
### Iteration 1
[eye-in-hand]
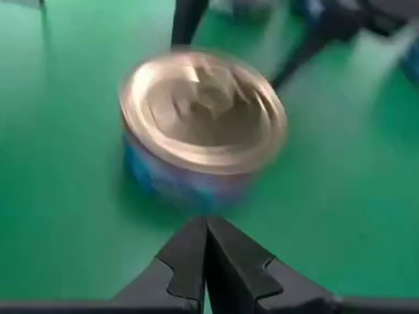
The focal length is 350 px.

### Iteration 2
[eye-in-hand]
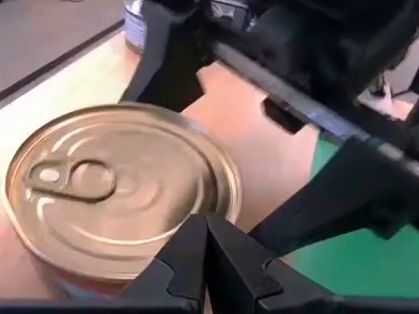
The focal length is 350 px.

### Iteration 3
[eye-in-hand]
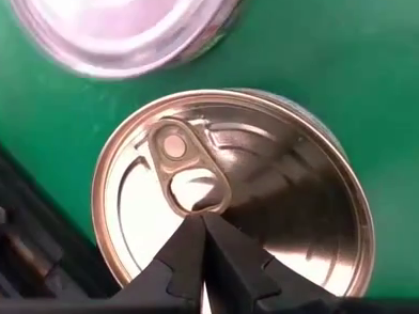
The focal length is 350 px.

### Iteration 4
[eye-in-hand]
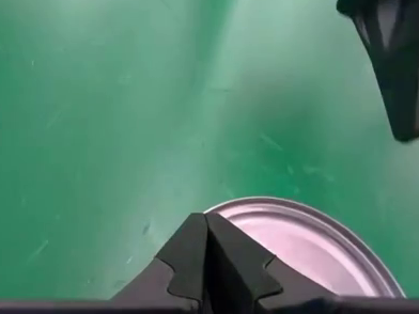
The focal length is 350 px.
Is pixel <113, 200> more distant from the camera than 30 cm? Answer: no
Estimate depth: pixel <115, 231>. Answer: 12.1 cm
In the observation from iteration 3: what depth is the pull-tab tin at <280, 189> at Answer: 10.7 cm
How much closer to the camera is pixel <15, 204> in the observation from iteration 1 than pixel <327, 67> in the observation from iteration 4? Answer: 3.7 cm
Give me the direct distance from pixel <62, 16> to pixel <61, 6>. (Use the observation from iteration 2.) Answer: 21.0 cm
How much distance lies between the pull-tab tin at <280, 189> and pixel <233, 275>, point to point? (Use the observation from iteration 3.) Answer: 4.3 cm
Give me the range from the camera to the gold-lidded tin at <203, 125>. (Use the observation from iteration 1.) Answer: 16.9 cm
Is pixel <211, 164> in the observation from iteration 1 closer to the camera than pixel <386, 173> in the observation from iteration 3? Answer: no
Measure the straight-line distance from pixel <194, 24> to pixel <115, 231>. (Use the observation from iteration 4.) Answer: 12.4 cm
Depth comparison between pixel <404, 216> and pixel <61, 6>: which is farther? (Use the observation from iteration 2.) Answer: pixel <61, 6>
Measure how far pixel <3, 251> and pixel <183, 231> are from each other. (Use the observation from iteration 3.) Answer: 14.5 cm
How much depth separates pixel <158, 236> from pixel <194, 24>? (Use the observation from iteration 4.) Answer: 6.9 cm
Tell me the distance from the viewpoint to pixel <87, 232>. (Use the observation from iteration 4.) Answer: 11.9 cm
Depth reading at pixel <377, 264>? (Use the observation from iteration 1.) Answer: 18.8 cm
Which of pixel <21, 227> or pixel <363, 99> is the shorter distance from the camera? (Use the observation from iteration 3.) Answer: pixel <363, 99>
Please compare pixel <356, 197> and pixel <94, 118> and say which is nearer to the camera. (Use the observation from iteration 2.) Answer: pixel <356, 197>
